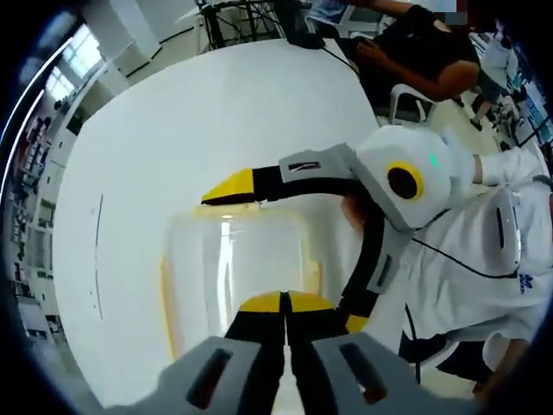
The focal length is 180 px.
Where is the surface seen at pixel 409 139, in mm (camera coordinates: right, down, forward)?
(75, -38, 78)

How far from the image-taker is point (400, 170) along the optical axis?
0.086 meters

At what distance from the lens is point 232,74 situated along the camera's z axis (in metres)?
0.312

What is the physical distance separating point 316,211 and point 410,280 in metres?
0.362

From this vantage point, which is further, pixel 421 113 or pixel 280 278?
pixel 421 113

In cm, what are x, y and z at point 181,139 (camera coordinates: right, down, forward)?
(-16.8, -11.9, 27.6)

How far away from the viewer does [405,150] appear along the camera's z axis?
0.079 meters

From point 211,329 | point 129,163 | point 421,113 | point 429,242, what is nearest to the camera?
point 211,329

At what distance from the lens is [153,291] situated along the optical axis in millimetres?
213

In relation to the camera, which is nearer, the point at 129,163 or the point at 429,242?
the point at 129,163

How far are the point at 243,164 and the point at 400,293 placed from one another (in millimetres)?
272

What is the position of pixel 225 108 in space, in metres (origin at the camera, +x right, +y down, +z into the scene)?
(-0.091, -0.174, 0.281)

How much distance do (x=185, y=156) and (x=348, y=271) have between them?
0.288m

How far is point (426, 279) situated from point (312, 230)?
36.1cm

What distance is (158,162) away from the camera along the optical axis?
27.1 centimetres

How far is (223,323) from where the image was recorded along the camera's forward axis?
0.193m

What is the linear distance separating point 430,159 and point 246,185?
0.128m

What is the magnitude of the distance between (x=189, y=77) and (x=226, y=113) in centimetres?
21.9

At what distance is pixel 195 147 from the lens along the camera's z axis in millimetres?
266

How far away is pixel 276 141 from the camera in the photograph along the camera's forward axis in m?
0.249

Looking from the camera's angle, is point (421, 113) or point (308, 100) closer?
point (308, 100)

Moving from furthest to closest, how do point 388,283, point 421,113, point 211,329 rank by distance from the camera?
point 421,113, point 211,329, point 388,283

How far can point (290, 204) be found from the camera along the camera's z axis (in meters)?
0.222
